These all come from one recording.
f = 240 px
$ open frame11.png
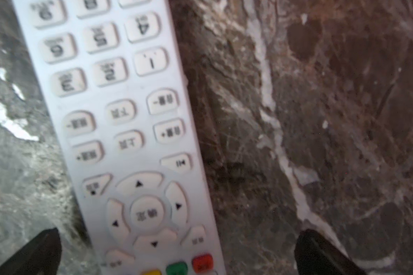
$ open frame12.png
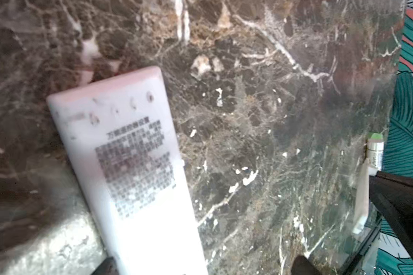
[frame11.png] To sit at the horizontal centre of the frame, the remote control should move right.
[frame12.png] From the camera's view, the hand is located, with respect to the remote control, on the right.
